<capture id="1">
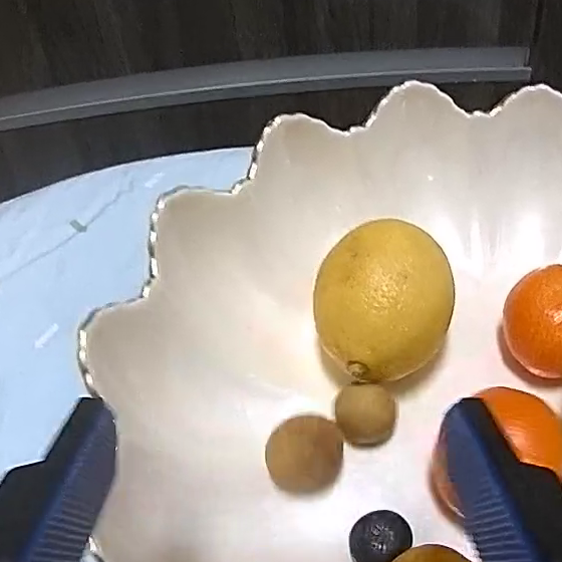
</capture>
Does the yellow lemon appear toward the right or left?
right
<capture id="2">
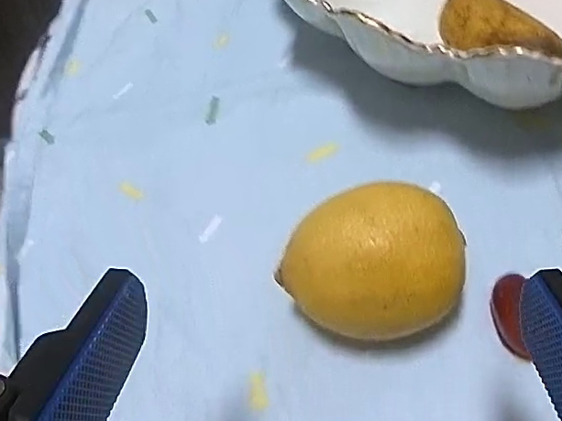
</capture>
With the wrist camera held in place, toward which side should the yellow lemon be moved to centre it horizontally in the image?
left
